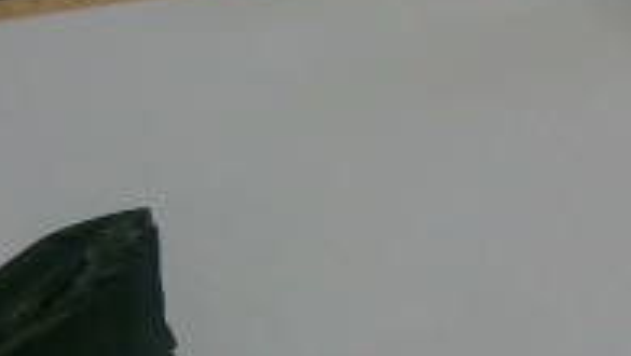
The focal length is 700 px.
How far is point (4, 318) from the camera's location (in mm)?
70

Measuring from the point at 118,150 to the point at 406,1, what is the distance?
17.9 centimetres

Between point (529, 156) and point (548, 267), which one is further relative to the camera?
point (529, 156)

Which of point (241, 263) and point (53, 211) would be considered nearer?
point (241, 263)

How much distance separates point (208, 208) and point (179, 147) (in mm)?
45

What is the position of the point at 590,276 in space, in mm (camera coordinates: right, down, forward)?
(84, 30, 203)

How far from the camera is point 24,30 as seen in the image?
1.316 feet

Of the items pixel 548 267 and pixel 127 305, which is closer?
pixel 127 305

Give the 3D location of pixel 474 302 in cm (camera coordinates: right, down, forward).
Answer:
(4.7, 3.7, 20.1)

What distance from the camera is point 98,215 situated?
0.260 m

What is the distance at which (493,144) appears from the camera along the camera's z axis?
10.47 inches

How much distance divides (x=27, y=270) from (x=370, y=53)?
27.6 cm

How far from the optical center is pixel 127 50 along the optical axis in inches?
14.56

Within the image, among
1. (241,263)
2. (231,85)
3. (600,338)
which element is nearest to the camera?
(600,338)

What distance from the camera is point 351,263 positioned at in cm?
22.2

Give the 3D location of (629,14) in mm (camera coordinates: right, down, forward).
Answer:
(164, -86, 348)

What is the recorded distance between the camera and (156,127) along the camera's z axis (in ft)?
0.999

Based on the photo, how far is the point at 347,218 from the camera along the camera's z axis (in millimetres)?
241

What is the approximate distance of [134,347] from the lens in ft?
0.277

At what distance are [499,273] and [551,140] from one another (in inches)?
3.09

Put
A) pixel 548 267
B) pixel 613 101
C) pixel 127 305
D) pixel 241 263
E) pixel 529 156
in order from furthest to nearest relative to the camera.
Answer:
pixel 613 101, pixel 529 156, pixel 241 263, pixel 548 267, pixel 127 305

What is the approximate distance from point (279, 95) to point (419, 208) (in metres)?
0.102

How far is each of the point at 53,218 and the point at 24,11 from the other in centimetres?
25.9
